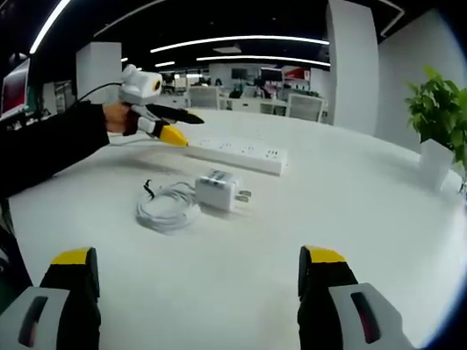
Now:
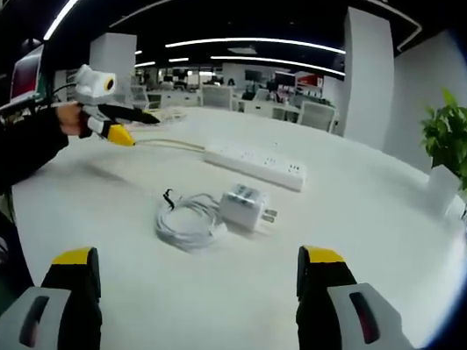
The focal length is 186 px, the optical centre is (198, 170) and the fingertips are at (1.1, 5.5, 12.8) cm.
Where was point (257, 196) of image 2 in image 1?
[229, 178]
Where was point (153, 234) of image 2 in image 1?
[133, 220]
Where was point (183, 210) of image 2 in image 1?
[162, 198]
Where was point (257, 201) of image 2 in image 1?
[228, 182]
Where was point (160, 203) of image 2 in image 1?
[140, 193]
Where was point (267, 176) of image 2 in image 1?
[246, 163]
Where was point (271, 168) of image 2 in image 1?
[250, 156]
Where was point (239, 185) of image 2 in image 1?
[212, 170]
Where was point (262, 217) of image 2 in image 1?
[235, 198]
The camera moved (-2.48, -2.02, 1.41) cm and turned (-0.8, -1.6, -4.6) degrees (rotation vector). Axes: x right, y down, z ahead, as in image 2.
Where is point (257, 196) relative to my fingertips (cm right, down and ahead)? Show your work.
Same point in image 1: (229, 178)
Lens distortion: too large to triangulate
Depth by eye ≈ 20.1 cm
Right of the camera ≈ 6.6 cm
Down from the camera ≈ 3.0 cm
From the fingertips = (right, down, depth) - fingertips = (6.6, 3.0, 20.1) - (1.1, 5.5, 12.8) = (5.5, -2.5, 7.3) cm
Between the fingers? no
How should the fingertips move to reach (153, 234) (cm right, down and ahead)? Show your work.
Same point in image 1: (133, 220)
Lens distortion: small
Without the rotation = (133, 220) rotated by (0.8, 1.6, 4.6) degrees = (135, 212)
Shift in y = 212 - 234 = -22 px
Pixels from centre = 212 - 170 = 42 px
Depth = (focal length × move down - pixels from centre × move ahead) / shift = (186 × (-2.02) - 42 × 1.41) / (-22) = (-375.72 - 59.22) / (-22) = -434.94 / (-22) = 19.8 cm
Right of the camera ≈ -5.1 cm
Down from the camera ≈ 7.3 cm
From the fingertips = (right, down, depth) - fingertips = (-5.1, 7.3, 19.8) - (1.1, 5.5, 12.8) = (-6.2, 1.8, 7.0) cm
Between the fingers? no
